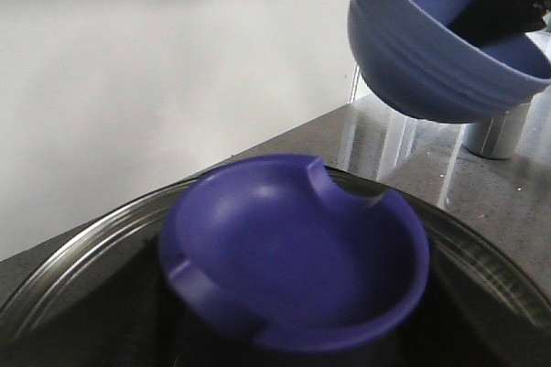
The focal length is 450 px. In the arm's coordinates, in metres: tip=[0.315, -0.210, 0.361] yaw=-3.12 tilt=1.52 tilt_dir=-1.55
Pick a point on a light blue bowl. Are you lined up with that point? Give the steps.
Light blue bowl: pixel (432, 76)
Where the gripper would land if lowered vertically: (291, 257)
Offset right in the picture ≈ 0.081 m
Offset up in the picture ≈ 0.154 m
Picture right, in the arm's axes = (cos(yaw), sin(yaw)) = (cos(-3.12), sin(-3.12)) = (-1.000, -0.022)
Picture up, in the arm's axes = (-sin(yaw), cos(yaw)) = (0.022, -1.000)
Move = offset right × picture right + offset up × picture up = 0.081 × (-1.000, -0.022) + 0.154 × (0.022, -1.000) = (-0.078, -0.156) m
New position = tip + move = (0.315, -0.210) + (-0.078, -0.156) = (0.237, -0.366) m
Length of the move = √((-0.078)² + (-0.156)²) = 0.174 m
Lined up (within 0.02 m)? 0.174 ≥ 0.02, so no
